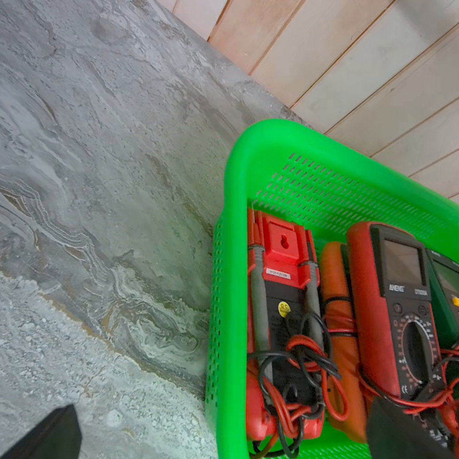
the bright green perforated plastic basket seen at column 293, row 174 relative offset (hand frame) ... 6.2 cm right, 1.4 cm up and 20.4 cm forward
